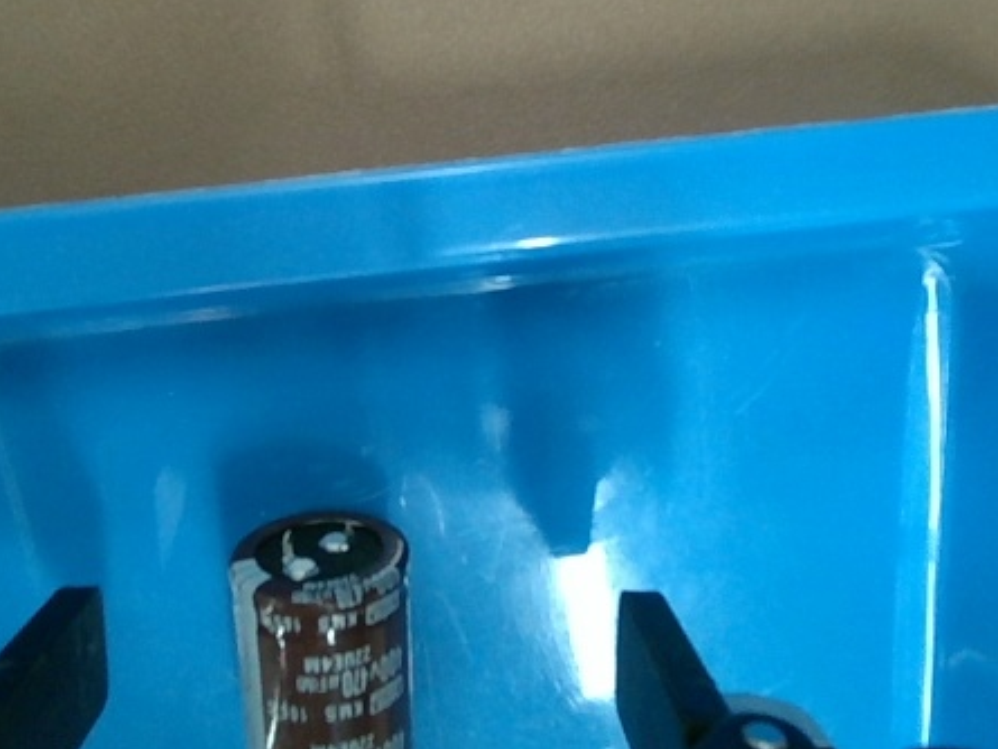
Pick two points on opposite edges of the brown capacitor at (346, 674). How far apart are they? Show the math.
Real size ≈ 2.7 cm
Endpoints: (243, 679), (411, 672)
Apparent size = √((411 − 243)² + (679 − 672)²) = 168 px
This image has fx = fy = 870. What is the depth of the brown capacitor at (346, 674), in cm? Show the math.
Depth = focal length × real size / apparent size = 870 × 2.7 / 168 = 14.0 cm
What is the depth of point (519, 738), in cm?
17.4
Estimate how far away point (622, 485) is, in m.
0.162
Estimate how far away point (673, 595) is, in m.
0.167
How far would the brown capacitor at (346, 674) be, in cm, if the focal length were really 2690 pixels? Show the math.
Depth = focal length × real size / apparent size = 2690 × 2.7 / 168 = 43.2 cm
